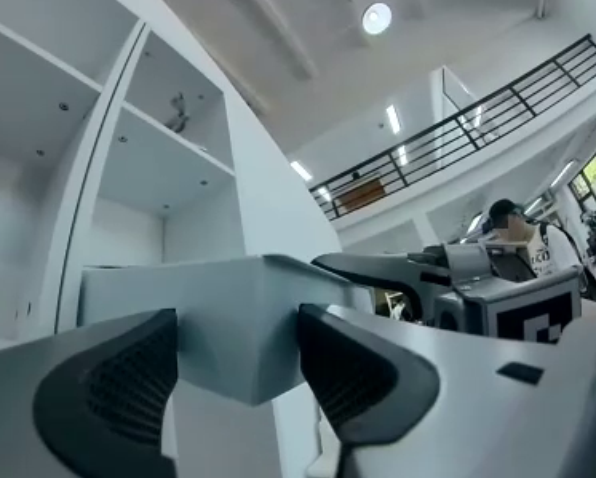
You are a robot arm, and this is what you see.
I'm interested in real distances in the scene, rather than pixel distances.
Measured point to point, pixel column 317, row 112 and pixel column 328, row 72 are 1.02m apart.
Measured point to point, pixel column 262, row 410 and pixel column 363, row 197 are 4.35m apart.
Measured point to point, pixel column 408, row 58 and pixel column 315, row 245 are 5.08m apart.
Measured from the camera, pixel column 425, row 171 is 4.29m away.
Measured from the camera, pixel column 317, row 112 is 5.01m away.
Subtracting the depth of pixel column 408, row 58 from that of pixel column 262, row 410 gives -3.89m.
